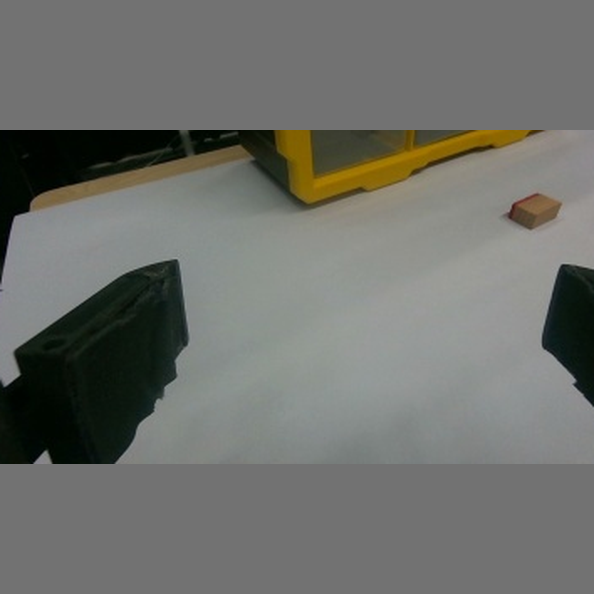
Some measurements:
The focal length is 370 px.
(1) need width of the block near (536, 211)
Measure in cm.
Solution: Approximately 3.6 centimeters.
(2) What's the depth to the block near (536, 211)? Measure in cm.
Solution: It's roughly 30.3 centimeters from the lens.
